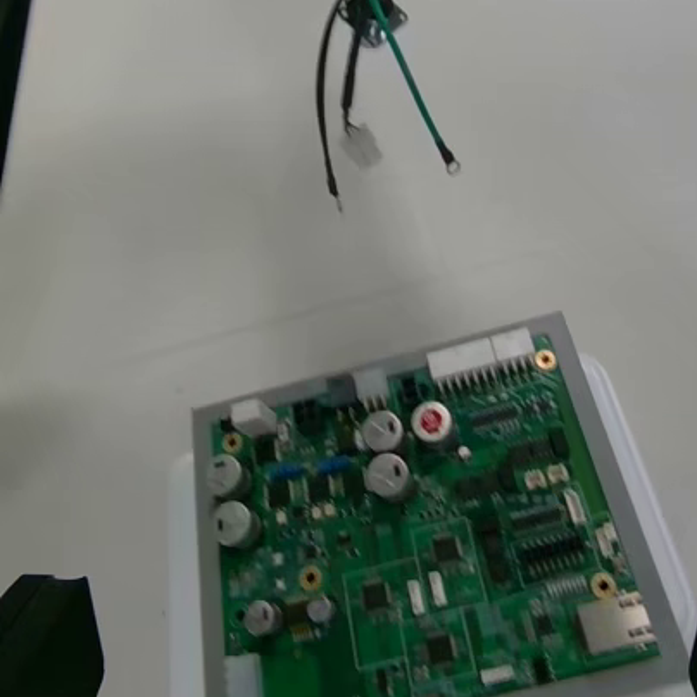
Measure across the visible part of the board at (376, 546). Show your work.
Actual size ~ 17.3 cm
Edges: (221, 586), (602, 489)
Size in pixels = sqrt((602 - 221)**2 + (586 - 489)**2) = 393 px
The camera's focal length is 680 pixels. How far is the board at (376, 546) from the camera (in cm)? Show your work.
Depth = focal length * actual size / size in pixels = 680 * 17.3 / 393 = 29.9 cm
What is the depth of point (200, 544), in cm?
30.7
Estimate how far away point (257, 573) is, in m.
0.30
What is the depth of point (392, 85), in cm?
64.9
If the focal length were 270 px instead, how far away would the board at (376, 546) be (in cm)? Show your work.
Depth = focal length * actual size / size in pixels = 270 * 17.3 / 393 = 11.9 cm
